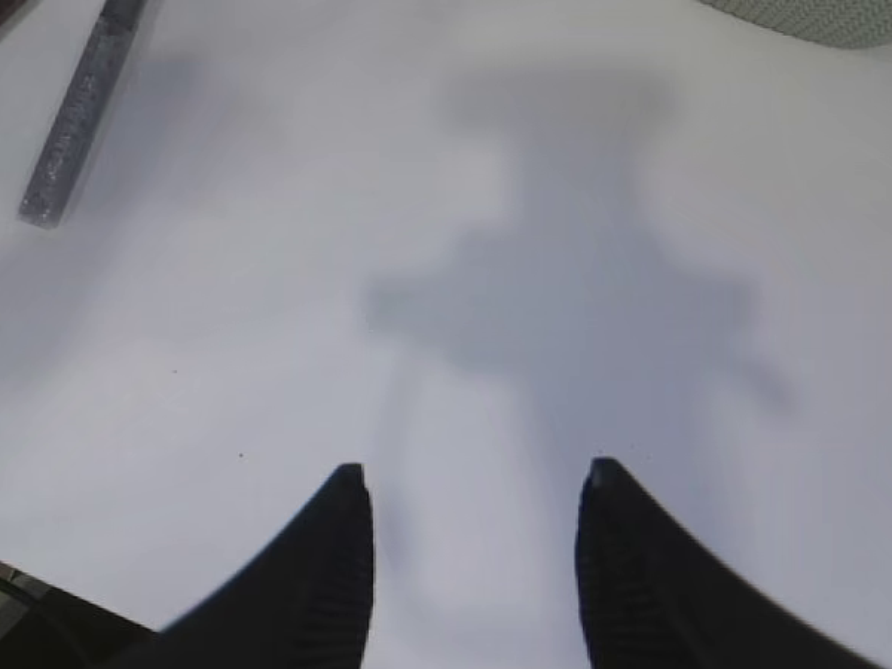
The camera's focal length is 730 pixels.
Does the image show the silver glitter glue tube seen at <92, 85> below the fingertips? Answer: No.
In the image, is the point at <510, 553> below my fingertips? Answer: Yes.
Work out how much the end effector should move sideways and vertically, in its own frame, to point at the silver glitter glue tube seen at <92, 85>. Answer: To center the silver glitter glue tube seen at <92, 85> on the tool axis, the gripper moves 0.168 meters to the left and 0.035 meters up.
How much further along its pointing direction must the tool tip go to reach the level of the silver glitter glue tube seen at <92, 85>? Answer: The silver glitter glue tube seen at <92, 85>: 0.258 meters.
